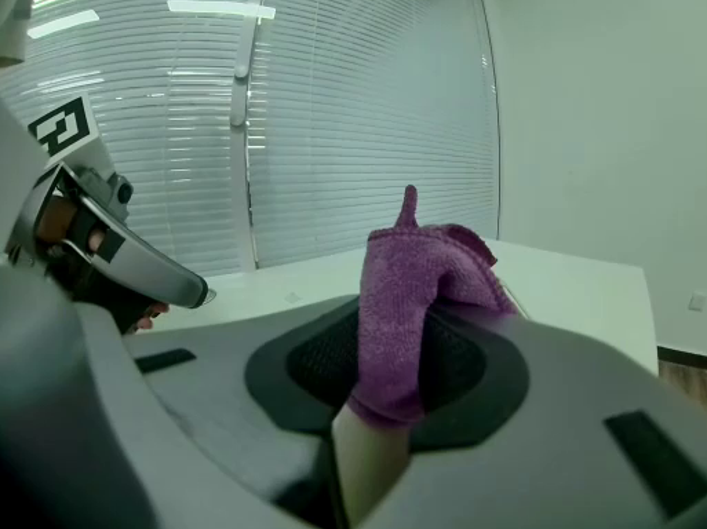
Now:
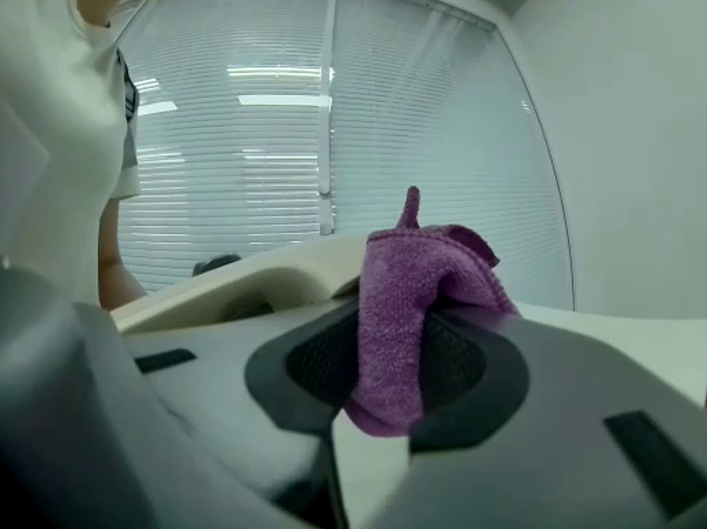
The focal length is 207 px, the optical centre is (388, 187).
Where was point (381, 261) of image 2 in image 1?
on the gripper
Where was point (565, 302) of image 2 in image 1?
hidden
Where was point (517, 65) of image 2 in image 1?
[484, 6]
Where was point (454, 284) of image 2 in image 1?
on the gripper
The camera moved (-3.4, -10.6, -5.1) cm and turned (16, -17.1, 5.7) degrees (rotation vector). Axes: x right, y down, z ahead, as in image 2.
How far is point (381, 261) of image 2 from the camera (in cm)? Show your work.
Match in image 1: it moves with the camera, so can't triangulate
Estimated depth ~ 7.6 cm
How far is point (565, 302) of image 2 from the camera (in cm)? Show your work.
Match in image 1: hidden, so can't triangulate
Estimated depth ~ 79.4 cm
